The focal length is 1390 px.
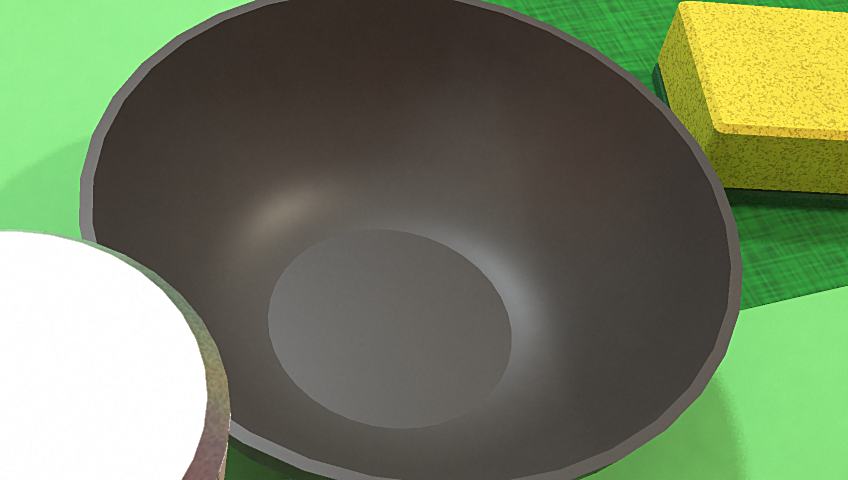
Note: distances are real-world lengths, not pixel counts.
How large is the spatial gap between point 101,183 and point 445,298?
0.102 meters

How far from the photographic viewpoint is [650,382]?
1.111 feet

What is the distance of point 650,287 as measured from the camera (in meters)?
0.363

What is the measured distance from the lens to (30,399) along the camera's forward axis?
0.714ft

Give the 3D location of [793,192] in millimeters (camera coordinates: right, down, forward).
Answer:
(113, -15, 426)

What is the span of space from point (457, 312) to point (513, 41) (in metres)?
0.077

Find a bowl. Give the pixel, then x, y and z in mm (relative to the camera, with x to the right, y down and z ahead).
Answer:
[422,236], at (0, -1, 393)

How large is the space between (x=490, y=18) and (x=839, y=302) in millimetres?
132

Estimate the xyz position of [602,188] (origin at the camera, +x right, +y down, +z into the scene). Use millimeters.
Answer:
(49, -14, 383)

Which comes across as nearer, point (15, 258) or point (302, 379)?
point (15, 258)

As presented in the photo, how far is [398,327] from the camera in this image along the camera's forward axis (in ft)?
1.218

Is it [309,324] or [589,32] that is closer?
[309,324]

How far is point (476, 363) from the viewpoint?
1.207 ft

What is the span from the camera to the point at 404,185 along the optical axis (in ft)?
1.308

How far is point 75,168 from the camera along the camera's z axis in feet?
1.292

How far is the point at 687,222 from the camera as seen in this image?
0.360m

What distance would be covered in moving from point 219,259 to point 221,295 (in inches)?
0.41

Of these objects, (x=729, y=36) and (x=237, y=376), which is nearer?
(x=237, y=376)
